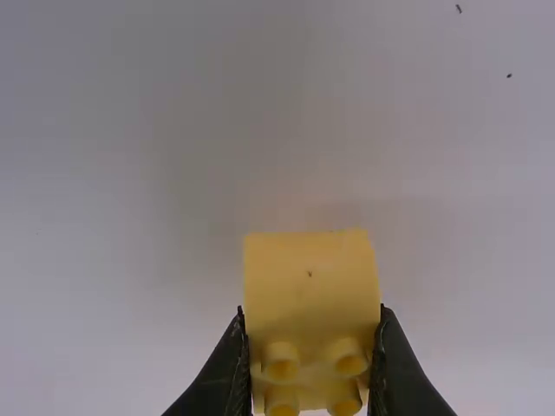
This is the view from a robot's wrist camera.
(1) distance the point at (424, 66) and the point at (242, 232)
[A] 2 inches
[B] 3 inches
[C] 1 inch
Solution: [B]
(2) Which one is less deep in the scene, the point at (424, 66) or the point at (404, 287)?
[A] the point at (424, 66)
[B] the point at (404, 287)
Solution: [A]
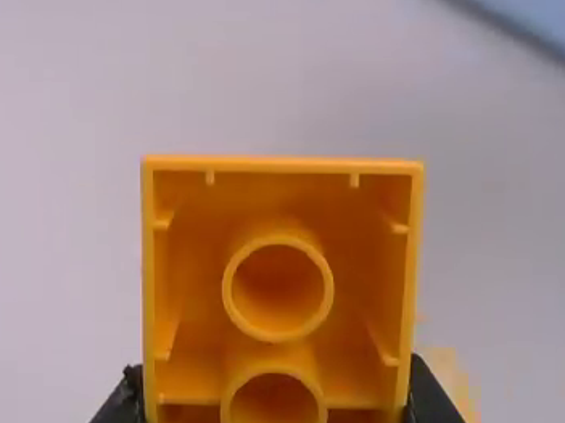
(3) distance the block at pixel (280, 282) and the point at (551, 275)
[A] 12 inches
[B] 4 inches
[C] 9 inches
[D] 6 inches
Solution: [A]
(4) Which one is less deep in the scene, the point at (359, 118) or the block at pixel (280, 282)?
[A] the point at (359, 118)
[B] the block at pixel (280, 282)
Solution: [B]
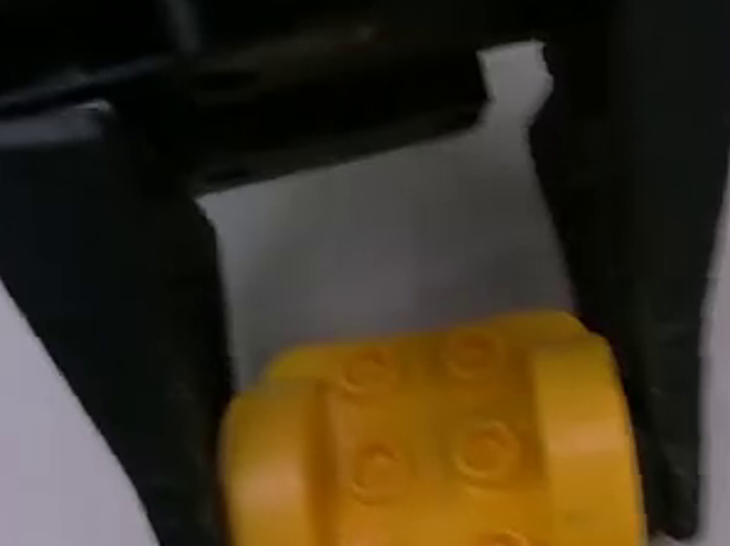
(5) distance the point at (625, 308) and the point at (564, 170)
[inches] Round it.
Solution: 1 inch.
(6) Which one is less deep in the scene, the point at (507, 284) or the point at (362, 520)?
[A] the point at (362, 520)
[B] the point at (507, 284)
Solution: [A]
